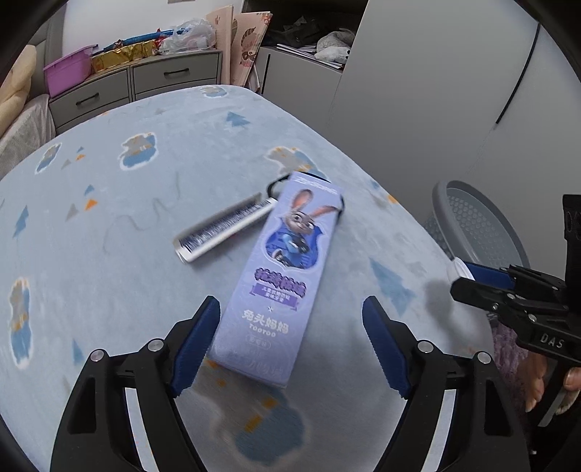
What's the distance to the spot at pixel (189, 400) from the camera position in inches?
About 3.9 inches.
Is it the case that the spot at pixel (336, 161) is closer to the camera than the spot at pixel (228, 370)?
No.
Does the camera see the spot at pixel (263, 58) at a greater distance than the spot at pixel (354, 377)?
Yes.
